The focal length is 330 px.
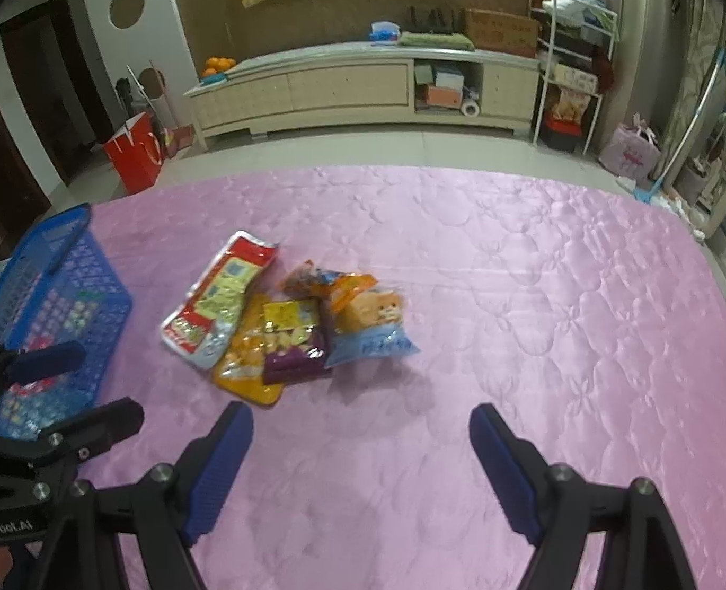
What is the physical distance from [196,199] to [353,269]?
0.281 meters

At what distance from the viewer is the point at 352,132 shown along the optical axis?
1.399m

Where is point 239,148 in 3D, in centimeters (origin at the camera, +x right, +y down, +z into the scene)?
(-62.1, -75.8, 145.2)

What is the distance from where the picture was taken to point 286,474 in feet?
0.631

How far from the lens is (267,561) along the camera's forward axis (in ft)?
0.502

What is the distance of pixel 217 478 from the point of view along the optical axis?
0.075 metres

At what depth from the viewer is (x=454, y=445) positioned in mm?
196

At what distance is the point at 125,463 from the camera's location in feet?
0.634

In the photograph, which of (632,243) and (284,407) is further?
(632,243)

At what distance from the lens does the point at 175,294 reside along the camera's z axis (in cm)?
30.2

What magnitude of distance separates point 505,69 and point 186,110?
1822 mm

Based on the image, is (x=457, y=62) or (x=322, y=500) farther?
(x=457, y=62)

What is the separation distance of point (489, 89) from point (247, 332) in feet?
4.856

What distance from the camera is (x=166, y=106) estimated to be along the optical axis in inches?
59.97

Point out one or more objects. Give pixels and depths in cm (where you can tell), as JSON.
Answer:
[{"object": "red bag", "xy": [137, 151], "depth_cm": 122.0}, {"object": "light blue bag", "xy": [375, 329], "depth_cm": 22.7}, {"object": "purple chip bag", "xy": [293, 342], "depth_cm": 24.2}, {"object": "long cream cabinet", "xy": [360, 90], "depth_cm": 125.4}, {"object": "blue plastic basket", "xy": [50, 297]}]

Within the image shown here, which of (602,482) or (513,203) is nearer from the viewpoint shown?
(602,482)

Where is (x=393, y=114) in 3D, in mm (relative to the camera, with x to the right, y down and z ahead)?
(142, -840, 1340)

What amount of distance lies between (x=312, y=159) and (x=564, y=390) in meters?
1.298
